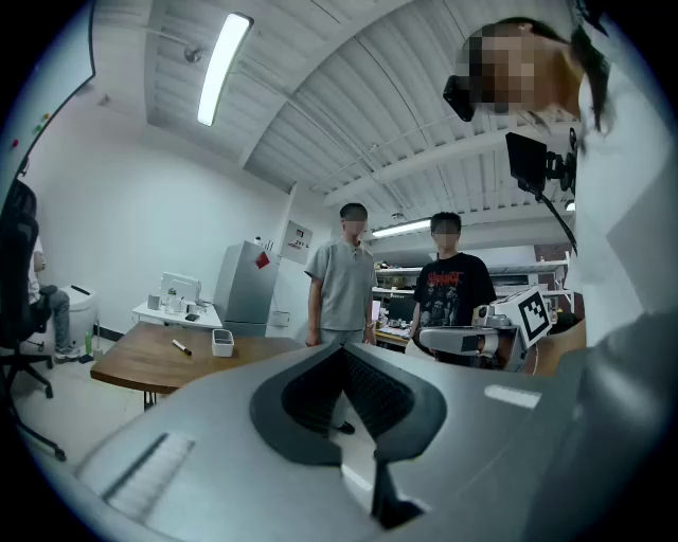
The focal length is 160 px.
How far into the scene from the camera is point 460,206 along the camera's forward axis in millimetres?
2386

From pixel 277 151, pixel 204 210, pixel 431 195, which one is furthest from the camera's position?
pixel 431 195

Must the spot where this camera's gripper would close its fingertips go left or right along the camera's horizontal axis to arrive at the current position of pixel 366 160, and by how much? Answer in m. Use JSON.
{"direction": "right", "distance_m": 0.326}

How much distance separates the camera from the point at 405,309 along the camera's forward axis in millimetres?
2378

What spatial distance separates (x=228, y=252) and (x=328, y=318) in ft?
5.126

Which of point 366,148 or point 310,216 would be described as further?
point 310,216

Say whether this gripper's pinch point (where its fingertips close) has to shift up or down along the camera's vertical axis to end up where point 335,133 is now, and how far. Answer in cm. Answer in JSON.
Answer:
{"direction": "up", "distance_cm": 167.8}

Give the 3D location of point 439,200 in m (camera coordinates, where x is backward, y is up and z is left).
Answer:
(-2.396, 1.164, -1.689)

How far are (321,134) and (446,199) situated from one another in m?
2.196

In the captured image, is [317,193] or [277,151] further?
[317,193]

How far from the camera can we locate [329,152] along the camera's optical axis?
1913 mm

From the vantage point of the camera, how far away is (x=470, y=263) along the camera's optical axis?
0.889 meters

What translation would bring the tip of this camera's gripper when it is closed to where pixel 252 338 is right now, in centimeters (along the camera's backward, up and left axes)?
(-84.2, -42.6, 60.9)

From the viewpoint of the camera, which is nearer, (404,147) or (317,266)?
(317,266)

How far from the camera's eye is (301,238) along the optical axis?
2540 millimetres

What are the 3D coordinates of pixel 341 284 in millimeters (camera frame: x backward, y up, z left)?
(-1130, -118, -2)

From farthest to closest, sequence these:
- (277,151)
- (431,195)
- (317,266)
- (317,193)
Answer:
(317,193) > (431,195) > (277,151) > (317,266)

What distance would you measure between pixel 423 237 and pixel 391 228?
48.69 inches

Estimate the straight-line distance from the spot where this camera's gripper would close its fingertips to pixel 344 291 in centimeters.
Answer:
104.5

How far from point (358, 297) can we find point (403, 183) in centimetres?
206.4

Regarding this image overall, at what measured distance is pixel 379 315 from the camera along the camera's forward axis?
8.493 feet

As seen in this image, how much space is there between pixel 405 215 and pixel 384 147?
157.7 centimetres

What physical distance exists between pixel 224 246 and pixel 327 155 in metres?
1.876

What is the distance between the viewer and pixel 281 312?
2.198m

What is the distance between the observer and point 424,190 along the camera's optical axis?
2264 millimetres

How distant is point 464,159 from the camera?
1486mm

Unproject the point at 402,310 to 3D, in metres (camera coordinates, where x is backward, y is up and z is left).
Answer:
(-2.402, -0.685, -0.963)
